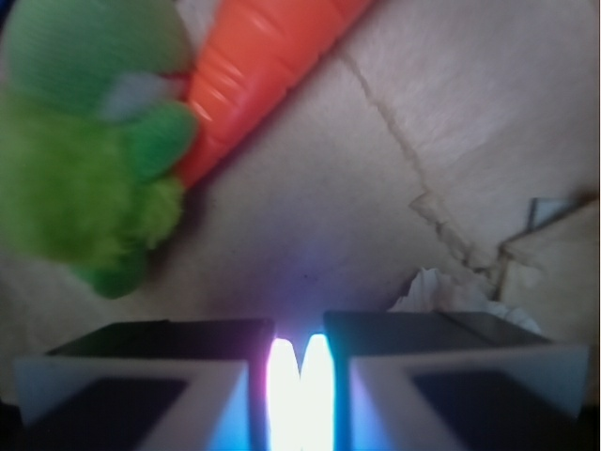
Seen from the camera, the point at (213,276) lies at a depth of 0.090 m.
From where the picture was taken, the point at (361,77) is about 0.074 m away.
Looking through the camera, the point at (462,287) is about 0.081 m away.
The range from the camera to the point at (315,253) is 0.085 m.
The estimated depth of the point at (384,60) from the camera is 0.072 m.
